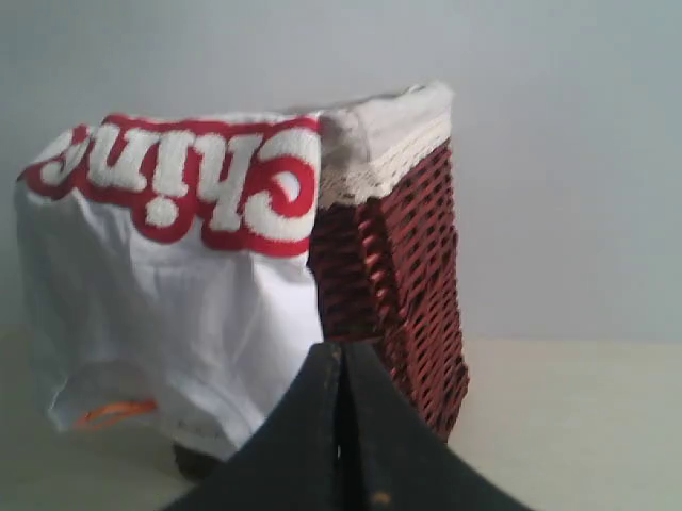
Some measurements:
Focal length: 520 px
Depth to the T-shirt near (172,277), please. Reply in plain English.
About 327 mm.
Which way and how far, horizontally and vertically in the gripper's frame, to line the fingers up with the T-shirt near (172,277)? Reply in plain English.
Move the gripper 101 mm to the left and 67 mm down.
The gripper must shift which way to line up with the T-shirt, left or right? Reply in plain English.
I'm going with left.
